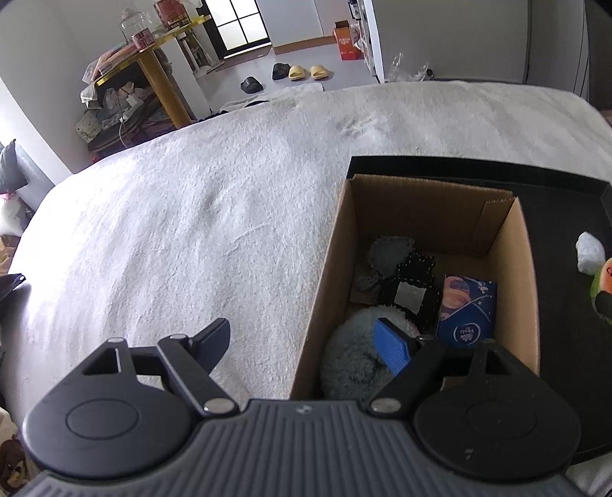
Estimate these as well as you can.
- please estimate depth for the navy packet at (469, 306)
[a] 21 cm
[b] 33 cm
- a
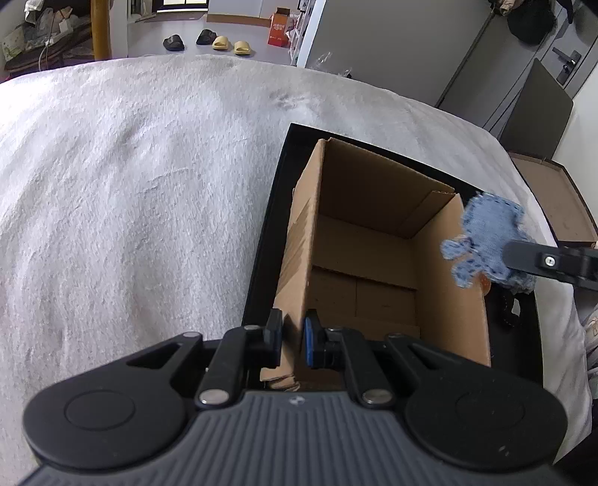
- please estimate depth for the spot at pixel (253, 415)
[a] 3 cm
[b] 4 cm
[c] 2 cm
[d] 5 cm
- d
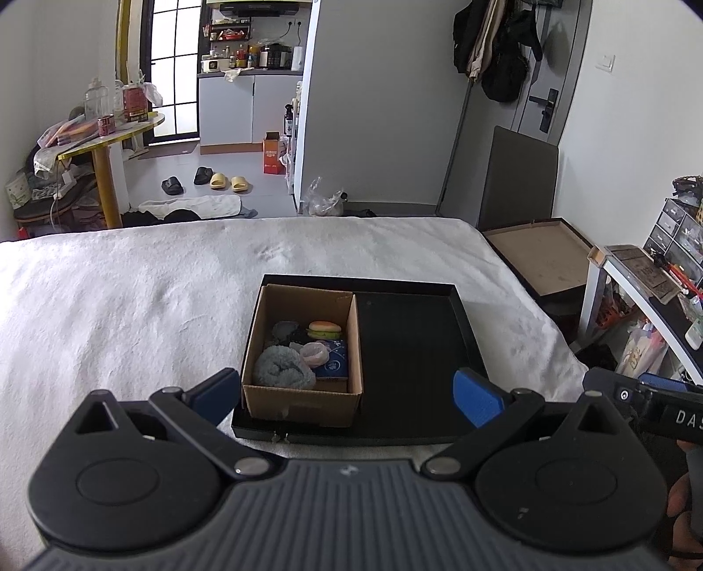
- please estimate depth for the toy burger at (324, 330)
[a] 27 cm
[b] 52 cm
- b
